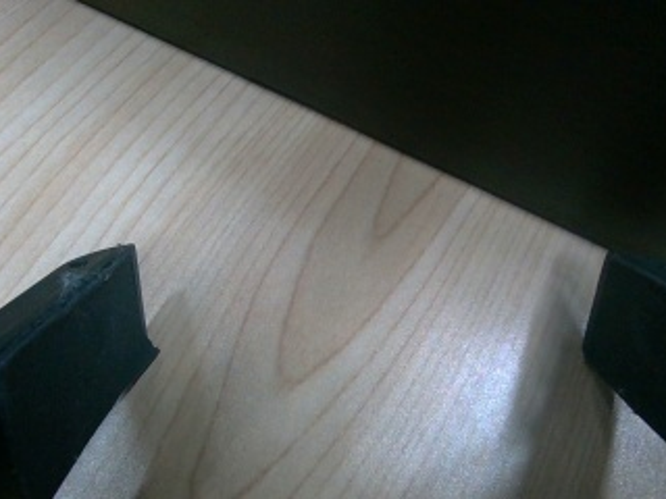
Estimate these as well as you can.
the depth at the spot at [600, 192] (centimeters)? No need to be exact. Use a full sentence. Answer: The distance between the lens and the spot at [600, 192] is 9cm.
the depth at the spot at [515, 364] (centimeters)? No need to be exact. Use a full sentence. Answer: The distance between the lens and the spot at [515, 364] is 9cm.
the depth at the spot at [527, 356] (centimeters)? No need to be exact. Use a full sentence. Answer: The distance between the lens and the spot at [527, 356] is 10cm.
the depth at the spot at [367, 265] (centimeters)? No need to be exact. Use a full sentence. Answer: The distance between the lens and the spot at [367, 265] is 10cm.
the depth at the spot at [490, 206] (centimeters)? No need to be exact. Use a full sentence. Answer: The distance between the lens and the spot at [490, 206] is 11cm.
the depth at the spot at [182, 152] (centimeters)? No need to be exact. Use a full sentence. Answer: The distance between the lens and the spot at [182, 152] is 12cm.
